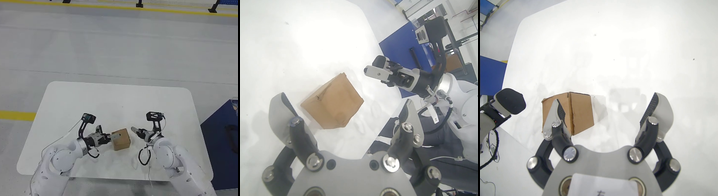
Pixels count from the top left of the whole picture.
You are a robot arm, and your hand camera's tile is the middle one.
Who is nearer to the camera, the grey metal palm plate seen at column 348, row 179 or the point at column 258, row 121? The grey metal palm plate seen at column 348, row 179
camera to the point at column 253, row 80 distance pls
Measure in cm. 16.4 centimetres
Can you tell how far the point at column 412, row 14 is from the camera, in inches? 190.6 inches
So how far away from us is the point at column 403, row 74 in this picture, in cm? 21.1 centimetres
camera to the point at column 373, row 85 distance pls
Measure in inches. 17.2 inches
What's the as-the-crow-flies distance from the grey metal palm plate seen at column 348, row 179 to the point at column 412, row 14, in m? 6.917 metres
